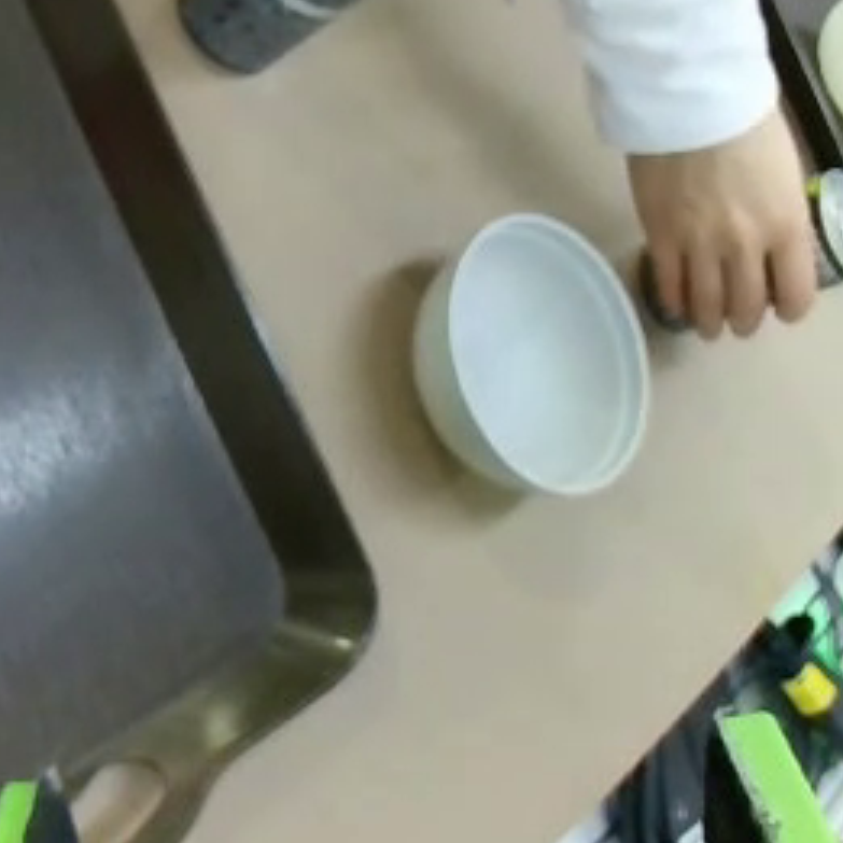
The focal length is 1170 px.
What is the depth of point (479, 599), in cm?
46.3
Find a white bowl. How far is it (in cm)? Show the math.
Pixel: (534, 369)
Endpoints: (531, 214), (531, 489)
Apparent size = 489 - 214 = 275 px
True size ~ 11.3 cm
Depth = focal length * true size / apparent size = 1170 * 11.3 / 275 = 48.1 cm
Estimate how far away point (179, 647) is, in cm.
37.3
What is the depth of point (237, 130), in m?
0.448
